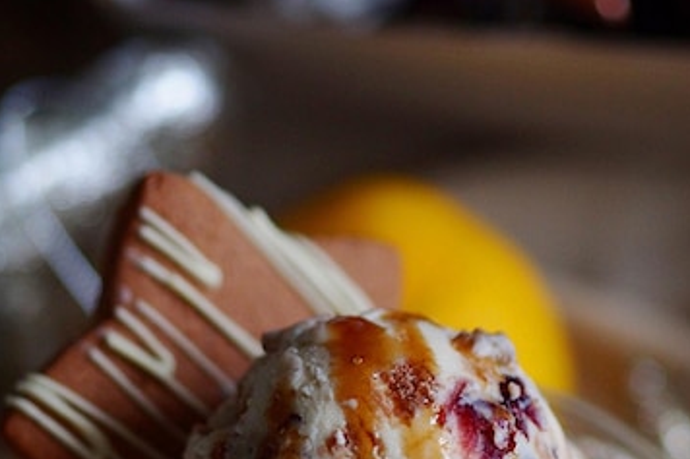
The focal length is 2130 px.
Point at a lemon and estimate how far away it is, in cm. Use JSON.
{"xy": [448, 264], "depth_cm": 39.7}
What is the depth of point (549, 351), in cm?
40.1
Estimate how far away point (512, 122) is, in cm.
47.6
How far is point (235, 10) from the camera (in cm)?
46.7
